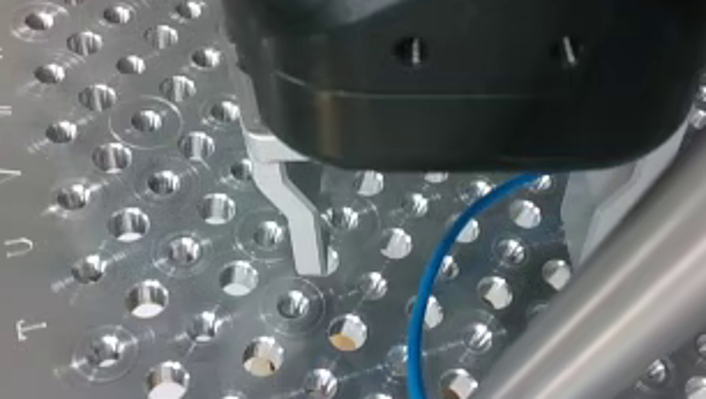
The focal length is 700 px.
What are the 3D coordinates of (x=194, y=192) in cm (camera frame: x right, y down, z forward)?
(-3.9, -0.2, 17.6)

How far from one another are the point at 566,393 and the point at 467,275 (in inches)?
3.97

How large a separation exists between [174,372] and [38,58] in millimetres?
96

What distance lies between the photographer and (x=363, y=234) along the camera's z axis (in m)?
0.177

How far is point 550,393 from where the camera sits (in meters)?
0.078

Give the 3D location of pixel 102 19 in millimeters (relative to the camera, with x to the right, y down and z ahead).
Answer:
(-70, -50, 204)

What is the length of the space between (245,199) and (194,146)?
0.83 inches

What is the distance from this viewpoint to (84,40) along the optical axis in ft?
0.655

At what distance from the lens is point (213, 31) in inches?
8.24

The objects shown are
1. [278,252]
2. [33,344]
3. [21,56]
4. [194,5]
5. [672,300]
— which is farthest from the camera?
[194,5]

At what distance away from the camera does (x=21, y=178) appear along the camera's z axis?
0.558 feet

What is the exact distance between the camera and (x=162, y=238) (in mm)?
167

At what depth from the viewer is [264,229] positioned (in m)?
0.173

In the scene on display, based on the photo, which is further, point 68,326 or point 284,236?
point 284,236

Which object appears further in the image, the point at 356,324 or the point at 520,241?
the point at 520,241

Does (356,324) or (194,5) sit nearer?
(356,324)

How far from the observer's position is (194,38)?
0.677ft

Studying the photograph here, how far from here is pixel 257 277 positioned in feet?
0.541

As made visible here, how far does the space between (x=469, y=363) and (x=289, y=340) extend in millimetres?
42

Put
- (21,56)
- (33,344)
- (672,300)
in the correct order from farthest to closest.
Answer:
(21,56) → (33,344) → (672,300)

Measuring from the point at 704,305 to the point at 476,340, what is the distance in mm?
111

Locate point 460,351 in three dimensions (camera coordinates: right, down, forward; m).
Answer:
(0.025, 0.036, 0.164)

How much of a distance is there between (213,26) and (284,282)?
3.41 inches
